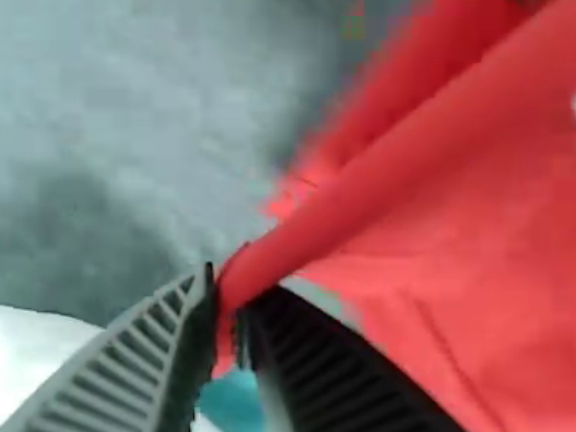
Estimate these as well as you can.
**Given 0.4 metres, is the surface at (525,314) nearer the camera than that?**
yes

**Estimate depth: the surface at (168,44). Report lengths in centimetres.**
around 21.5 centimetres

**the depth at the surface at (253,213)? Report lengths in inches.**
around 8.9 inches

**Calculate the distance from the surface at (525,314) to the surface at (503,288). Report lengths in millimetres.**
around 10 millimetres

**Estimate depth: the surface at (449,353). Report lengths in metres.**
around 0.214 metres

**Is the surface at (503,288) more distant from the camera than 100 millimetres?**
yes

